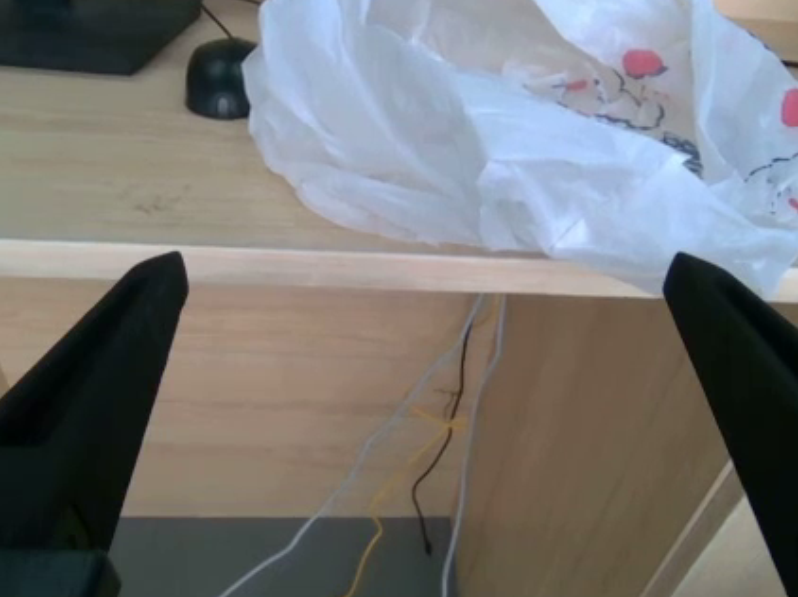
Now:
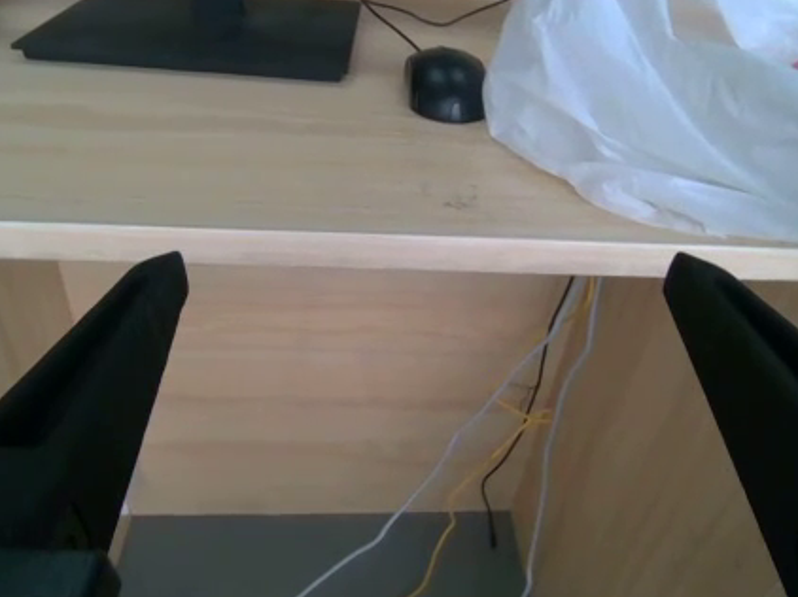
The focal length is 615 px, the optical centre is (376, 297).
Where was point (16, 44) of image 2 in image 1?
out of view
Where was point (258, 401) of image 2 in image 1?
[174, 401]
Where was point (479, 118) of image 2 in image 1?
[245, 113]
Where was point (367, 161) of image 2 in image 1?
[94, 160]
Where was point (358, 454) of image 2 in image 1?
[283, 456]
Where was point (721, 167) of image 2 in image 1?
[412, 168]
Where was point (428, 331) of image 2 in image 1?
[339, 333]
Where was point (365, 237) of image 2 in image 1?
[25, 242]
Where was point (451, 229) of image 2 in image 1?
[124, 235]
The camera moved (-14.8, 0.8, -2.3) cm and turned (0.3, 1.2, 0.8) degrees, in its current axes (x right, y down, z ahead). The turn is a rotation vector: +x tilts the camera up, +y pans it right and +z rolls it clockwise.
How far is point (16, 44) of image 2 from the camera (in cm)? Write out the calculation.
Same point in image 1: out of view, so can't triangulate
Estimated depth ≈ 42.4 cm
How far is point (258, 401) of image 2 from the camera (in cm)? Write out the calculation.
Same point in image 1: (174, 401)
Lens distortion: small
With the camera's turn undone = (174, 401) rotated by (-0.3, -1.2, -0.8) degrees = (161, 408)
Disparity in x = 161 − 258 = -97 px
Pixels from centre = 161 − 376 = -215 px
Depth = (focal length × move right − pixels from centre × move ahead) / disparity = (615 × (-14.8) − (-215) × (-2.3)) / (-97) = (-9102 − 494.5) / (-97) = -9596.5 / (-97) = 98.9 cm
